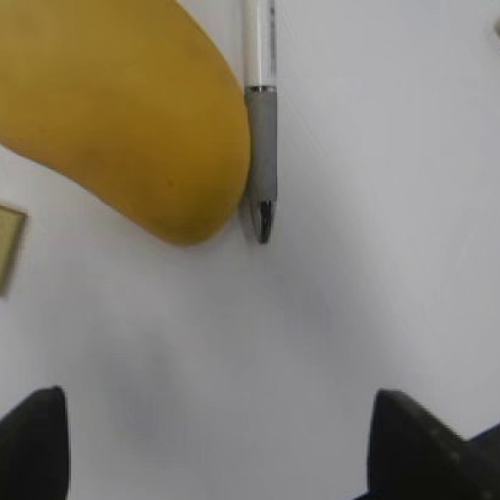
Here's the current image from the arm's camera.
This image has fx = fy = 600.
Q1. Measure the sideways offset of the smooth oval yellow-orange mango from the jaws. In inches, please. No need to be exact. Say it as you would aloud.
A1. Left: one inch.

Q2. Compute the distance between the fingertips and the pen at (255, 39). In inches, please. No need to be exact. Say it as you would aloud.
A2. Five inches.

